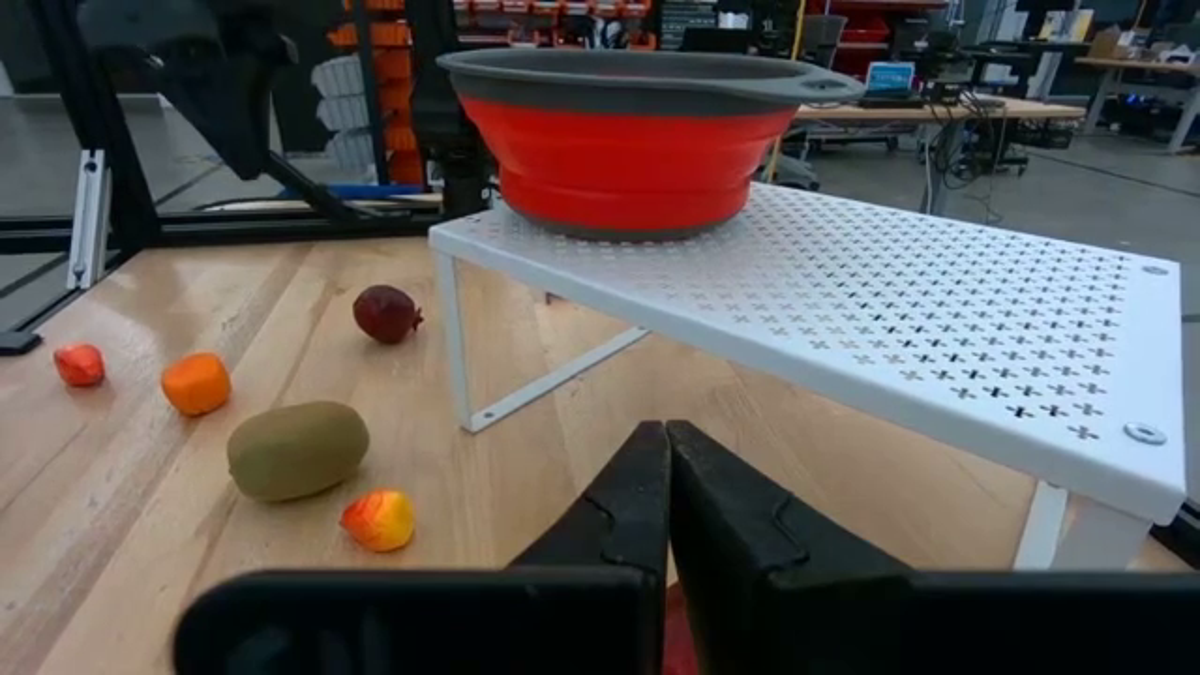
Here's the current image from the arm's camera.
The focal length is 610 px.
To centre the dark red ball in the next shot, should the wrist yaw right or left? left
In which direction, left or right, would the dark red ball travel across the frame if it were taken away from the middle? left
